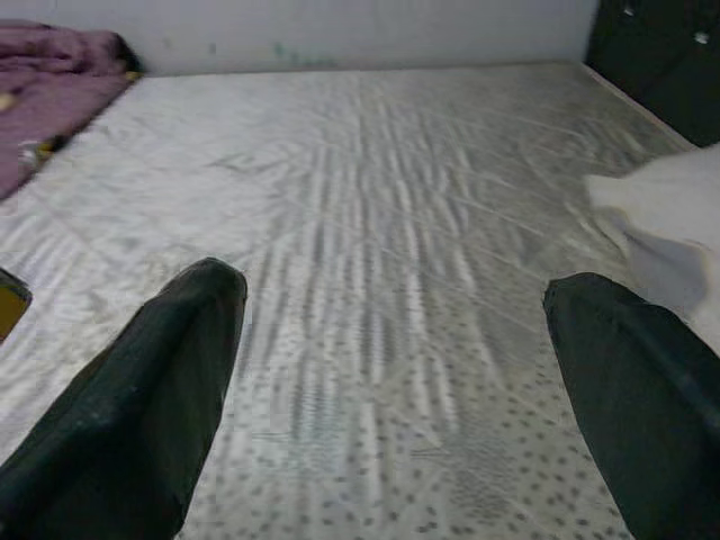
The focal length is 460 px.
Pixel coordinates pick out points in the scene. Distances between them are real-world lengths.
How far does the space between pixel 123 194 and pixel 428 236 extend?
1.775ft

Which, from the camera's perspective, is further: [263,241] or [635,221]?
[263,241]

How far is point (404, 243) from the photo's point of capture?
677mm

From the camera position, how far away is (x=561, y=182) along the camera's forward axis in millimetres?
802

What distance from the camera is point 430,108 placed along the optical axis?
1.059 metres

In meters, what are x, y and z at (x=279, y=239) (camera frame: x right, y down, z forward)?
(-0.121, -0.042, 0.693)

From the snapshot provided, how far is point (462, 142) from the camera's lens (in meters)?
0.925

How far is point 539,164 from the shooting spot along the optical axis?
851 millimetres

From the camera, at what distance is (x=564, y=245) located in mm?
671

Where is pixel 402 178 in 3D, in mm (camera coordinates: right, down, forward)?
(75, -158, 821)

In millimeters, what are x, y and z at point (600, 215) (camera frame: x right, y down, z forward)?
(354, -76, 677)

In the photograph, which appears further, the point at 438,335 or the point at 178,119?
the point at 178,119

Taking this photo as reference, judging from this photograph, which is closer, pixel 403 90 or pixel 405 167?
pixel 405 167

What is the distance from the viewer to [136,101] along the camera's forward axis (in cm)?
115.2

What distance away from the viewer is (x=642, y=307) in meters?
0.079

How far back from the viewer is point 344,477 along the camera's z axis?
1.367 ft

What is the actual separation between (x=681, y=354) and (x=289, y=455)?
41.8 centimetres

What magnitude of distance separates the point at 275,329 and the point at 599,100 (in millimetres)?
955

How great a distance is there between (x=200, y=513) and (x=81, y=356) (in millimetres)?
256

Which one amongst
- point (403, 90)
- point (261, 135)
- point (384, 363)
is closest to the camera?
point (384, 363)

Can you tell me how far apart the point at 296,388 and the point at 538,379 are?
0.259 m

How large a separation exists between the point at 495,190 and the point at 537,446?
0.466 meters

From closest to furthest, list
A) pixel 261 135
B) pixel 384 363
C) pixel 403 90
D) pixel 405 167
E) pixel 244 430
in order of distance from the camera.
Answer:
pixel 244 430 < pixel 384 363 < pixel 405 167 < pixel 261 135 < pixel 403 90
